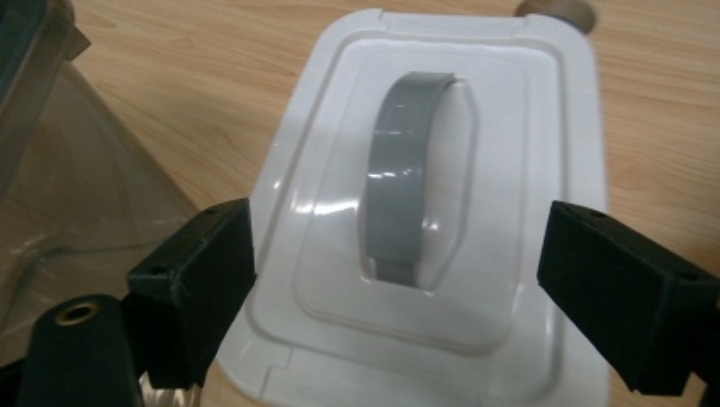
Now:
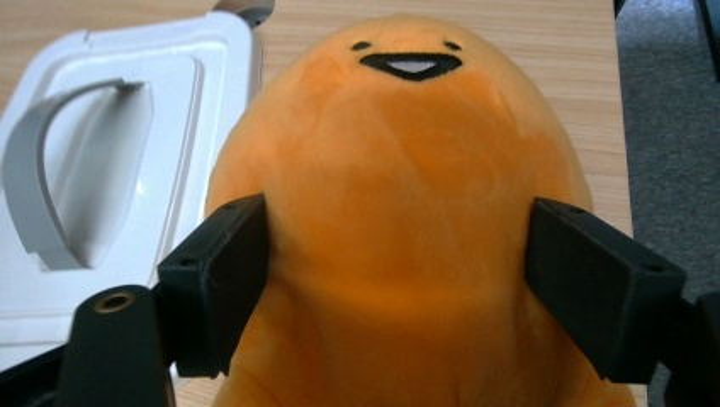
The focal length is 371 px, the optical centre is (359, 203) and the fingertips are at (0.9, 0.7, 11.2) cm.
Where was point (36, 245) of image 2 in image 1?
[379, 251]
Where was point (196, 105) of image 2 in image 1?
[526, 120]
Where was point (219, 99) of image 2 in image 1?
[557, 118]
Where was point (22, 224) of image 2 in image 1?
[375, 227]
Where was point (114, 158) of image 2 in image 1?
[435, 166]
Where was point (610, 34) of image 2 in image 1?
out of view
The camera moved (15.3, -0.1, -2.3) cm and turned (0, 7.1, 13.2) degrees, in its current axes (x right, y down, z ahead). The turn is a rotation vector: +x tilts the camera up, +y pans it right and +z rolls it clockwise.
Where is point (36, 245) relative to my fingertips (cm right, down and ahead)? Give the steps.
Same point in image 1: (379, 251)
Lens distortion: small
Corrected for the turn = (379, 251) rotated by (0, -7.1, -13.2) degrees = (344, 250)
Shift in x = 344 − 36 = 308 px
Pixels from centre = 344 − 359 = -15 px
Depth = (focal length × move right − pixels from centre × move ahead) / shift = (371 × 15.3 − (-15) × (-2.3)) / 308 = (5676.3 − 34.5) / 308 = 5641.8 / 308 = 18.3 cm
Right of the camera ≈ -16.1 cm
Down from the camera ≈ 2.1 cm
Offset = (right, down, depth) − fingertips = (-16.1, 2.1, 18.3) − (0.9, 0.7, 11.2) = (-17.0, 1.4, 7.1) cm
Is that point where the fingertips would close? no
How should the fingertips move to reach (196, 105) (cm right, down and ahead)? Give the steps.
Same point in image 1: (526, 120)
Lens distortion: small
Corrected for the turn = (526, 120) rotated by (0, -7.1, -13.2) degrees = (452, 94)
Shift in x = 452 − 196 = 256 px
Pixels from centre = 452 − 359 = 93 px
Depth = (focal length × move right − pixels from centre × move ahead) / shift = (371 × 15.3 − 93 × (-2.3)) / 256 = (5676.3 − (-213.9)) / 256 = 5890.2 / 256 = 23.0 cm
Right of the camera = (x − centre x) × depth / focal length = (196 − 359) × 23.0 / 371 = -10.1 cm
Down from the camera = (y − centre y) × depth / focal length = (105 − 203) × 23.0 / 371 = -6.1 cm
Offset = (right, down, depth) − fingertips = (-10.1, -6.1, 23.0) − (0.9, 0.7, 11.2) = (-11.0, -6.8, 11.8) cm
Is that point where the fingertips would close? no
